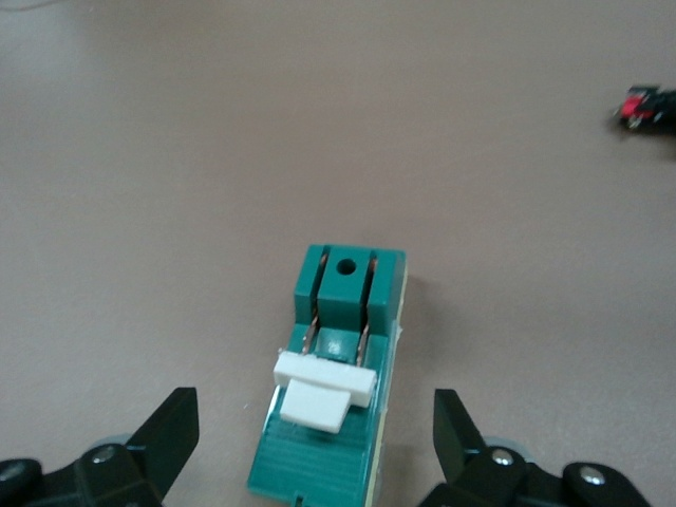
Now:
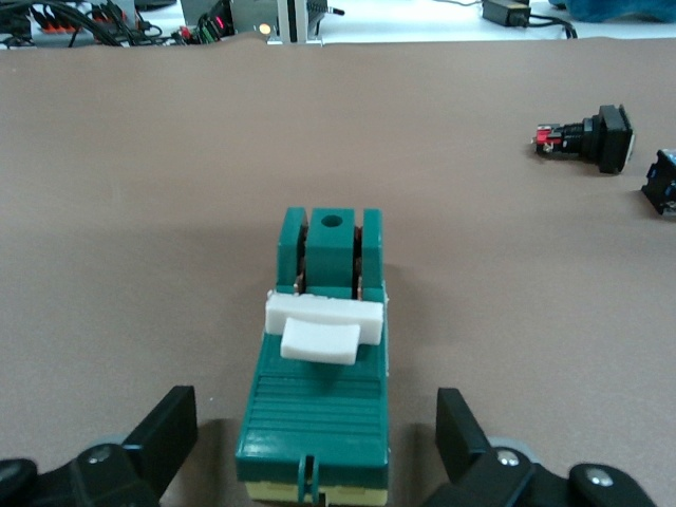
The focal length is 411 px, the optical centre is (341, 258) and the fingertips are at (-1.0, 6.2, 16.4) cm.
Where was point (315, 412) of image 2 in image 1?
[309, 458]
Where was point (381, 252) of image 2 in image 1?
[387, 307]
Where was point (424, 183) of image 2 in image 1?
[473, 170]
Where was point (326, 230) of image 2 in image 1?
[339, 279]
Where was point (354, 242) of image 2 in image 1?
[364, 291]
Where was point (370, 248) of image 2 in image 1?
[375, 305]
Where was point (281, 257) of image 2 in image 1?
[297, 303]
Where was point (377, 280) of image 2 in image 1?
[382, 330]
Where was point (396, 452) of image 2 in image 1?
[389, 467]
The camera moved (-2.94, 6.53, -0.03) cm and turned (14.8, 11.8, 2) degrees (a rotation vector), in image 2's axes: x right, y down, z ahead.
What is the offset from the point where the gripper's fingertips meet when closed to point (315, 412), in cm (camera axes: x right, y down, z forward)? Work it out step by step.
Same point in image 1: (309, 458)
Lens distortion: small
Without the rotation = (309, 458) rotated by (-14.8, -11.8, -2) degrees = (217, 628)
Shift in y = 628 - 412 = 216 px
Pixels from centre = 628 - 258 = 370 px
Depth = (focal length * move down - pixels from centre * move ahead) / shift = (411 * 6.53 - 370 * (-0.03)) / 216 = (2683.83 - (-11.1)) / 216 = 2694.93 / 216 = 12.5 cm
Right of the camera = (x - centre x) * depth / focal length = (315 - 341) * 12.5 / 411 = -0.8 cm
Down from the camera = (y - centre y) * depth / focal length = (412 - 258) * 12.5 / 411 = 4.7 cm
From the fingertips = (right, down, depth) - fingertips = (-0.8, 4.7, 12.5) - (-1.0, 6.2, 16.4) = (0.2, -1.5, -3.9) cm
Between the fingers? no
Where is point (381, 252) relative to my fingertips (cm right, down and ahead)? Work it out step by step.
Same point in image 1: (387, 307)
Lens distortion: small
Without the rotation = (387, 307) rotated by (-14.8, -11.8, -2) degrees = (306, 421)
Shift in y = 421 - 252 = 169 px
Pixels from centre = 421 - 258 = 163 px
Depth = (focal length * move down - pixels from centre * move ahead) / shift = (411 * 6.53 - 163 * (-0.03)) / 169 = (2683.83 - (-4.89)) / 169 = 2688.72 / 169 = 15.9 cm
Right of the camera = (x - centre x) * depth / focal length = (381 - 341) * 15.9 / 411 = 1.5 cm
Down from the camera = (y - centre y) * depth / focal length = (252 - 258) * 15.9 / 411 = -0.2 cm
From the fingertips = (right, down, depth) - fingertips = (1.5, -0.2, 15.9) - (-1.0, 6.2, 16.4) = (2.5, -6.4, -0.5) cm
Between the fingers? no
